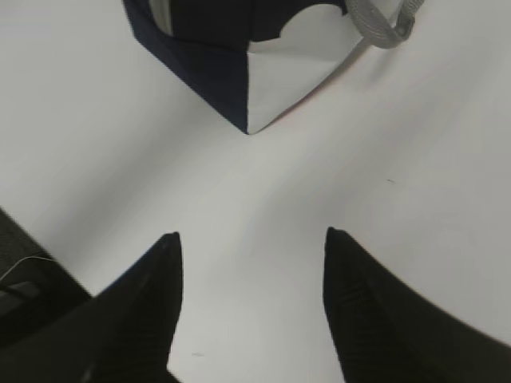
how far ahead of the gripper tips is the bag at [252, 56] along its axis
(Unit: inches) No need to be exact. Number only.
6
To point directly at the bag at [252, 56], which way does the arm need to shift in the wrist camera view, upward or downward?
up
